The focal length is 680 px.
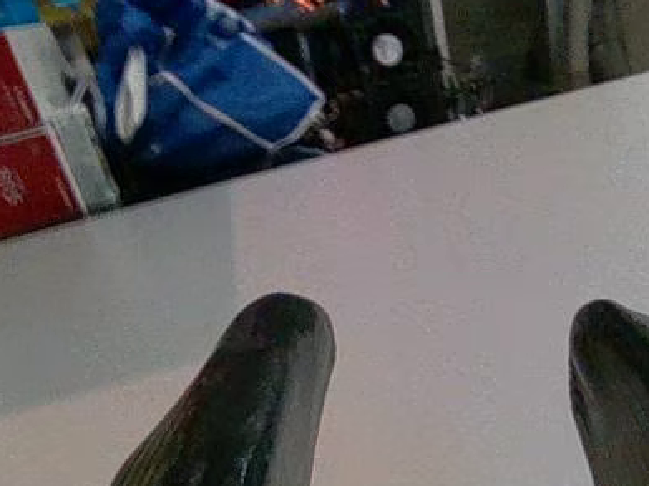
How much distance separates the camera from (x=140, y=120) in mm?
781

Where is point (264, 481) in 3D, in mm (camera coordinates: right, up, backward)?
(-6, -23, -64)

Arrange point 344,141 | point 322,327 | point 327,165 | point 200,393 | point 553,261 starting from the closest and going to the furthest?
point 200,393
point 322,327
point 553,261
point 327,165
point 344,141

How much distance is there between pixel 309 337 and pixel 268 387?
0.019 metres

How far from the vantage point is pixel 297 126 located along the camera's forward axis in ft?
2.835

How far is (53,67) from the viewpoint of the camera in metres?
0.836

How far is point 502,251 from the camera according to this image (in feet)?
1.435

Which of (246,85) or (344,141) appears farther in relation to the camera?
(344,141)

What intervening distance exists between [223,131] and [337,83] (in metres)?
0.275

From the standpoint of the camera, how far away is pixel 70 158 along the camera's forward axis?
77.5 cm

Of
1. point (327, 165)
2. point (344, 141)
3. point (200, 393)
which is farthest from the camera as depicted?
point (344, 141)

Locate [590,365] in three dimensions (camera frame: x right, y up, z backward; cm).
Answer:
(3.8, -1.7, -9.2)

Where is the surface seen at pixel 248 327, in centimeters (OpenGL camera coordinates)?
(-1.0, -1.1, -8.9)

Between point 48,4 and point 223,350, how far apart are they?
89.6 centimetres

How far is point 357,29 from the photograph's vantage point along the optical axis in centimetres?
100.8

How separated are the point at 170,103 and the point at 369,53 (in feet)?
1.123

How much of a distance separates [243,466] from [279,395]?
0.037ft

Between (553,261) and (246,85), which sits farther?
(246,85)

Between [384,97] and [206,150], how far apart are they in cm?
32.1

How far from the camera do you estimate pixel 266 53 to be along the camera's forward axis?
86.2 cm

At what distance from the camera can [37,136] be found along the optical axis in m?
0.756

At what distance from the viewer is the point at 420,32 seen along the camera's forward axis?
1.045 m

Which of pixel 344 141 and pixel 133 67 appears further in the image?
pixel 344 141
